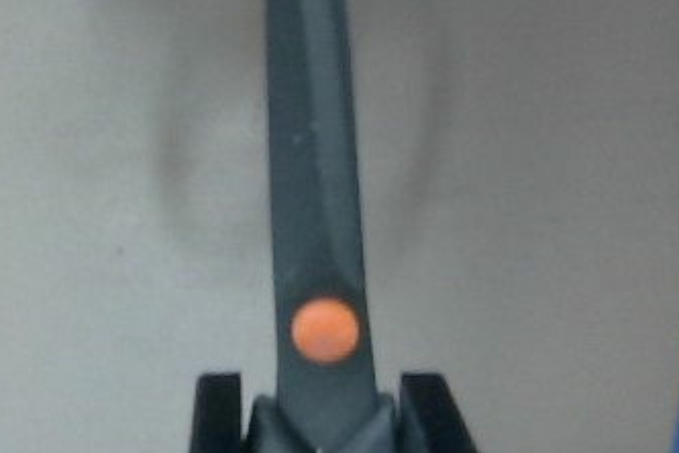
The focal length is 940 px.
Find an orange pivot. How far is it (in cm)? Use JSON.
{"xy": [325, 325], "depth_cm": 14.6}
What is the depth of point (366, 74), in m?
0.263
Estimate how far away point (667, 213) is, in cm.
28.0
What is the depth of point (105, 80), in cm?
26.2
